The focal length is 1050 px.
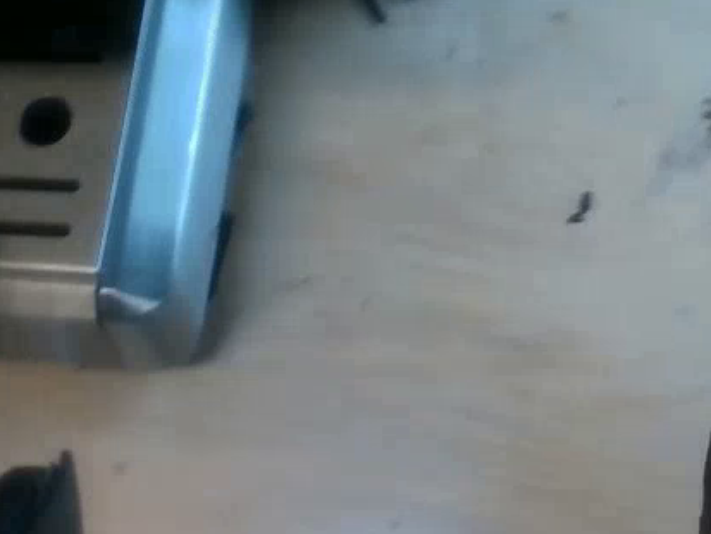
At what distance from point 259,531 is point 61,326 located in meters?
0.102

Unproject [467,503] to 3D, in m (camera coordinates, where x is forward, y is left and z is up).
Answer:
(0.371, -0.040, -0.085)

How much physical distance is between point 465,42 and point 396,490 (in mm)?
179

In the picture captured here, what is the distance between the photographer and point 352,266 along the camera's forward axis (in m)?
0.405

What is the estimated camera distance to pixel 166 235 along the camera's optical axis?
1.182 feet

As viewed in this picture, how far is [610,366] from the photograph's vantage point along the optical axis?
0.376 metres

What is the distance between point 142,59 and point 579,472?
0.210 metres

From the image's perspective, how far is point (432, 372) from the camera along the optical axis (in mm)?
387

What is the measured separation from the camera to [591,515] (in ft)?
1.187

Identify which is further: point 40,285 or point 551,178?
point 551,178

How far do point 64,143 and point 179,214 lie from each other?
4.8cm

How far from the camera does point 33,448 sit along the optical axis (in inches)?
16.03

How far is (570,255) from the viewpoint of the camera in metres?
0.391

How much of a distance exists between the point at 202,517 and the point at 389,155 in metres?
0.156

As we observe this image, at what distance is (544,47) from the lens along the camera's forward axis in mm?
416

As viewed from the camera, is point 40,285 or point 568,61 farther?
point 568,61

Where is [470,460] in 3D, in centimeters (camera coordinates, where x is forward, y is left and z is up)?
(37.5, -4.2, -7.0)

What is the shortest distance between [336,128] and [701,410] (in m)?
0.176

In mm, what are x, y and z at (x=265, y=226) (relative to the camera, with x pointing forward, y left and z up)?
(416, 35, 16)

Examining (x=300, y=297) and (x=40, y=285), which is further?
(x=300, y=297)

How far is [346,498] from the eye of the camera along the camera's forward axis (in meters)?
0.379
